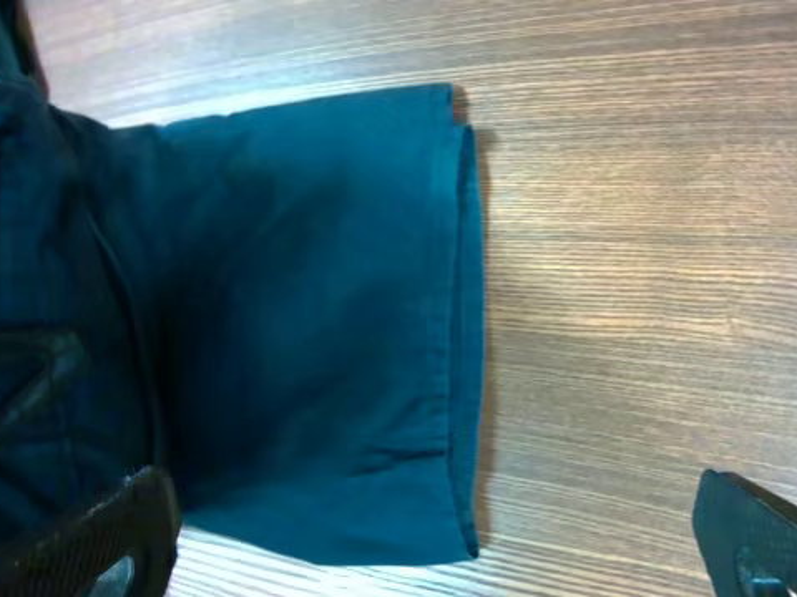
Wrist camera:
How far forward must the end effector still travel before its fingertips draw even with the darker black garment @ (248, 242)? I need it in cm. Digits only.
25.5

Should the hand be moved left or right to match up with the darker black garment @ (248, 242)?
left

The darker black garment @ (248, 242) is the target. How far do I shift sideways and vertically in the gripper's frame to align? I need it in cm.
13.0 to the left, 4.0 down

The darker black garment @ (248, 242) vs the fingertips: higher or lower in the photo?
higher

